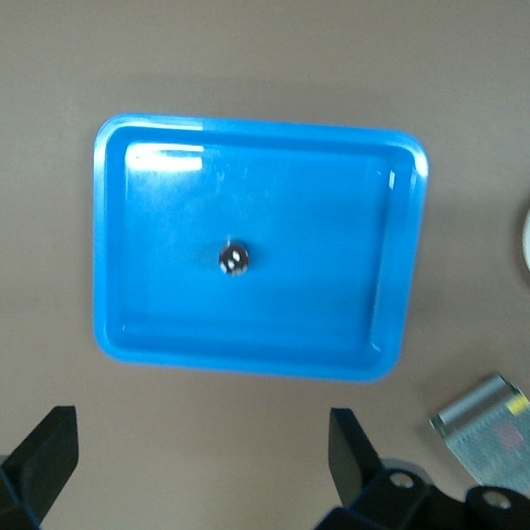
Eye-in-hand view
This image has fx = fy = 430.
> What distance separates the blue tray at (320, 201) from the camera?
46.2 centimeters
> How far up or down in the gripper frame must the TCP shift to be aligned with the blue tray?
up 10.9 centimeters
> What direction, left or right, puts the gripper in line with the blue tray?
right
